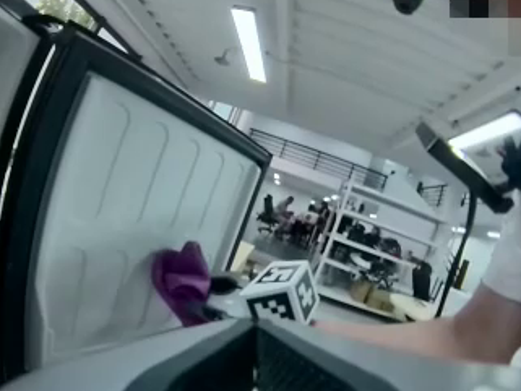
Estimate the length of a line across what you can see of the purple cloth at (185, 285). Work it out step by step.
Actual size ≈ 7.2 cm
Edge pixels: (160, 294), (209, 277)
Apparent size = sqrt((209 - 160)^2 + (294 - 277)^2) = 52 px
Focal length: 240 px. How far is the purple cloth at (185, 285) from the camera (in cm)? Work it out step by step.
Distance = focal length * actual size / apparent size = 240 * 7.2 / 52 = 33.2 cm
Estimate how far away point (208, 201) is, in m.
0.395
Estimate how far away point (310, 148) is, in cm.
428.6
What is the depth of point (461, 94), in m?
1.831
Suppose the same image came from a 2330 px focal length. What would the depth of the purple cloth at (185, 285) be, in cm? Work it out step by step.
Distance = focal length * actual size / apparent size = 2330 * 7.2 / 52 = 322.6 cm
